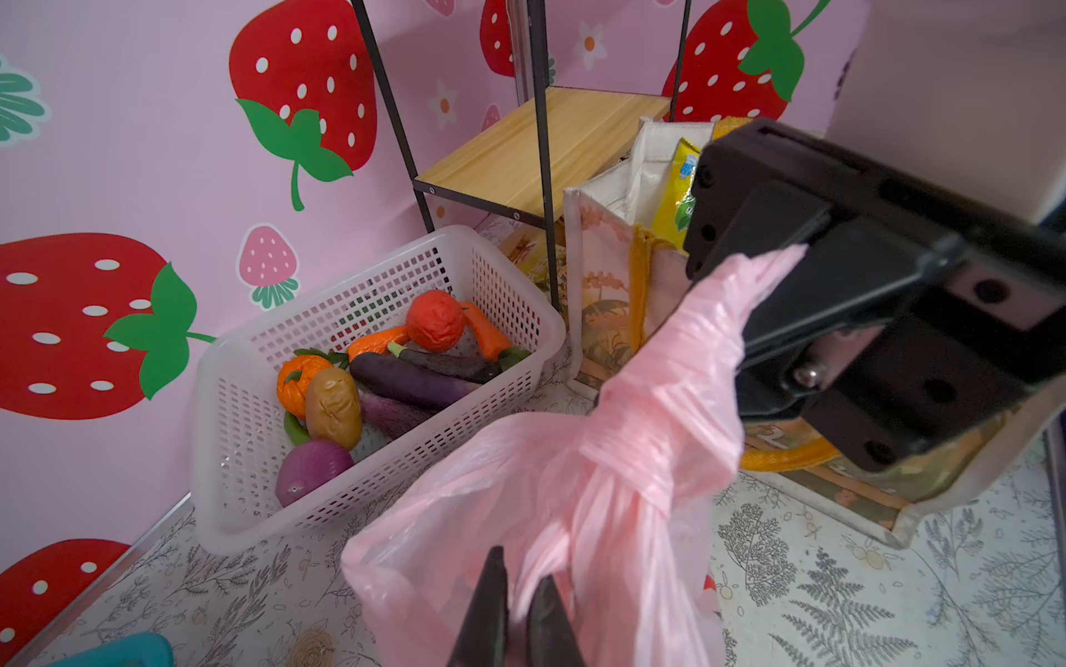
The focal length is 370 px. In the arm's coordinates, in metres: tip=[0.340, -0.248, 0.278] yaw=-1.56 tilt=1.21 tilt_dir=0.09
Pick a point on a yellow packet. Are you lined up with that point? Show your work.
Yellow packet: pixel (675, 209)
Going straight down, the gripper lands at: (582, 666)
Gap right in the picture ~ 0.135 m
Gap up in the picture ~ 0.298 m
Picture right, in the arm's axes = (cos(yaw), sin(yaw)) = (cos(-1.56), sin(-1.56)) = (0.011, -1.000)
Picture up, in the arm's axes = (-sin(yaw), cos(yaw)) = (1.000, 0.011)
Move = gap right * picture right + gap up * picture up = 0.135 * (0.011, -1.000) + 0.298 * (1.000, 0.011) = (0.299, -0.132) m
Target = tip + move = (0.340, -0.248) + (0.299, -0.132) = (0.639, -0.380) m
Length of the move = sqrt(0.299**2 + (-0.132)**2) = 0.327 m
Lined up (within 0.02 m)? 0.327 >= 0.02, so no
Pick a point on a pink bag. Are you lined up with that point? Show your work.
Pink bag: pixel (590, 494)
Going straight down, the gripper lands at: (582, 666)
Gap right in the picture ~ 0.021 m
Gap up in the picture ~ 0.006 m
Picture right, in the arm's axes = (cos(yaw), sin(yaw)) = (cos(-1.56), sin(-1.56)) = (0.011, -1.000)
Picture up, in the arm's axes = (-sin(yaw), cos(yaw)) = (1.000, 0.011)
Move = gap right * picture right + gap up * picture up = 0.021 * (0.011, -1.000) + 0.006 * (1.000, 0.011) = (0.006, -0.021) m
Target = tip + move = (0.340, -0.248) + (0.006, -0.021) = (0.346, -0.269) m
Length of the move = sqrt(0.006**2 + (-0.021)**2) = 0.022 m
Lined up (within 0.02 m)? 0.022 >= 0.02, so no
